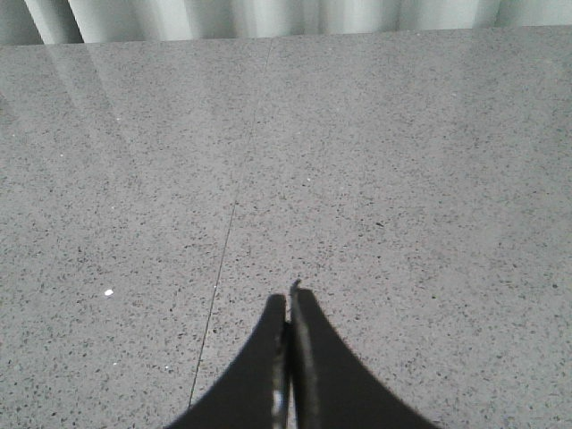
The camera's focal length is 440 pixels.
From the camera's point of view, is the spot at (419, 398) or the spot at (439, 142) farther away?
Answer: spot at (439, 142)
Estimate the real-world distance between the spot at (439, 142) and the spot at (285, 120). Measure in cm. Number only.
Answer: 15.8
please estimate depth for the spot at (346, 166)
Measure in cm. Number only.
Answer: 40.9
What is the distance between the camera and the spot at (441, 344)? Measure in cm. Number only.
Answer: 27.9
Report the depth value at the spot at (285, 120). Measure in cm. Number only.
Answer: 47.2
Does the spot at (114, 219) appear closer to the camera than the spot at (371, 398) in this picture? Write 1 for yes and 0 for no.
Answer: 0
